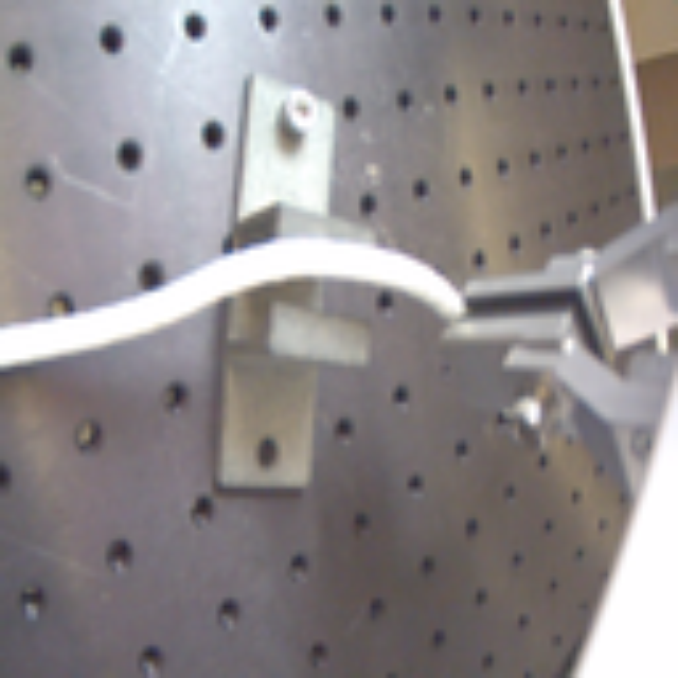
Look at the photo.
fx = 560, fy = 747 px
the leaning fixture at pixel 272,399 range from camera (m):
0.156
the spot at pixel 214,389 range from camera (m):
0.150
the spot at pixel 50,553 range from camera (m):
0.122
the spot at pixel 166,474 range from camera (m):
0.142
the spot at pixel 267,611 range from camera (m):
0.159
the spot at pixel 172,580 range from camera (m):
0.142
